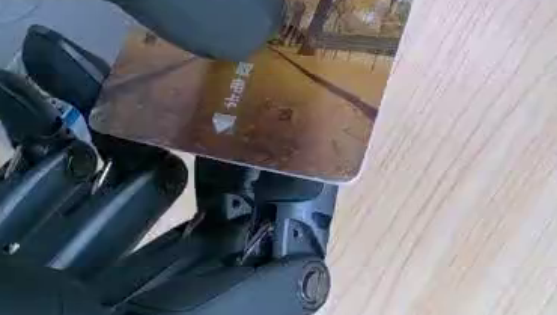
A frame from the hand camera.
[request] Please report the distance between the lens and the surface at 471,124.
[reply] 27.3 centimeters.
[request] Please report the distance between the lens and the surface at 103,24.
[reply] 21.4 centimeters.
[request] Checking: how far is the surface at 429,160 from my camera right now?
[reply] 27.0 centimeters.
